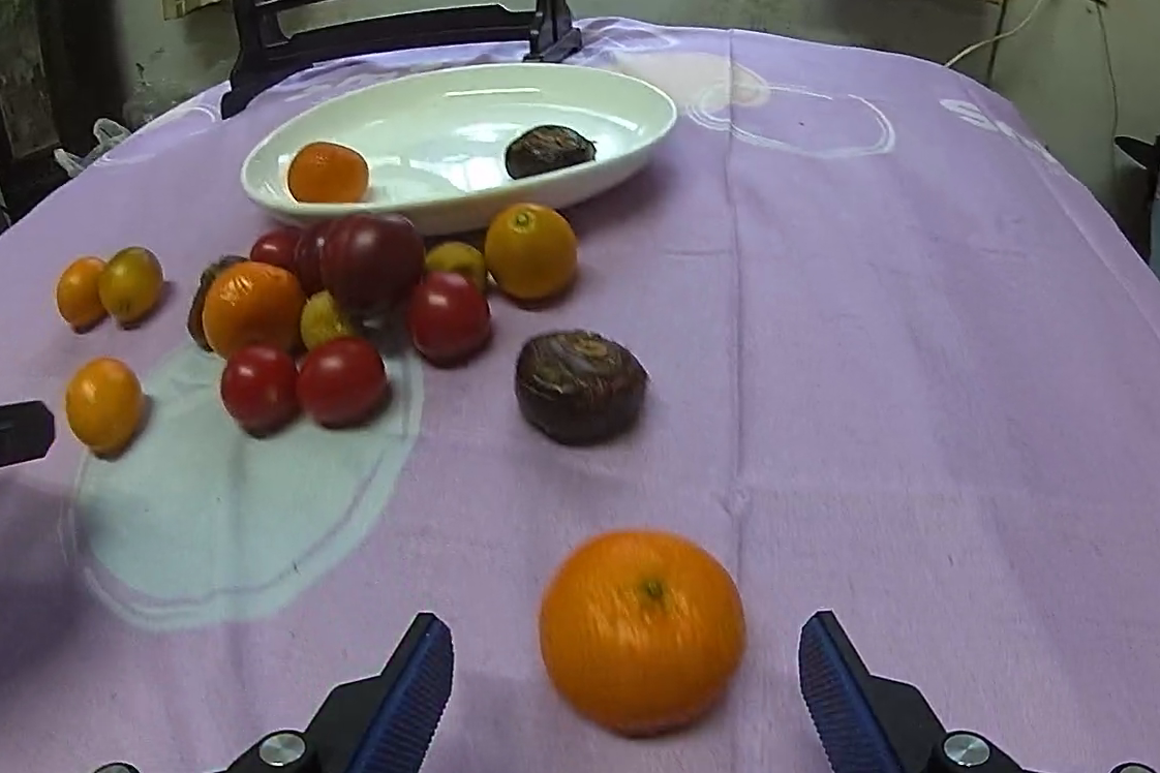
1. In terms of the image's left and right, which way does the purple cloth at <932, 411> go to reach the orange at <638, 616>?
Left
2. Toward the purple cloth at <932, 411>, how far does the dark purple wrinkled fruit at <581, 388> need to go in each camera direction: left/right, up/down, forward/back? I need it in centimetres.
12.1 cm right, then 0.4 cm down, then 2.0 cm forward
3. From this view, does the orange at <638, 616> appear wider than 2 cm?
Yes
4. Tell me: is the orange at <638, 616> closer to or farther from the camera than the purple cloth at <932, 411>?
Closer
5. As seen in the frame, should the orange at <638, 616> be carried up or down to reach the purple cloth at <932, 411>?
Up
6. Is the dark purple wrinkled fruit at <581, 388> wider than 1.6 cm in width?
Yes
